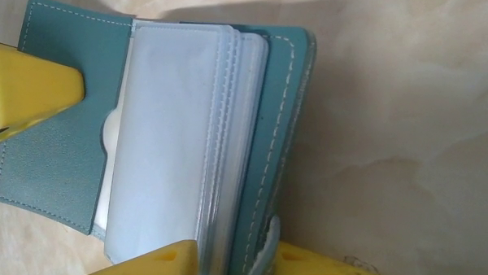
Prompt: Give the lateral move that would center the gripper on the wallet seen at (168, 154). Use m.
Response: left: 0.021 m

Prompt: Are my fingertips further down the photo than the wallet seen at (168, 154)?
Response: yes

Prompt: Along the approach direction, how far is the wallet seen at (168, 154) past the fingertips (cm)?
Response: approximately 2.7 cm

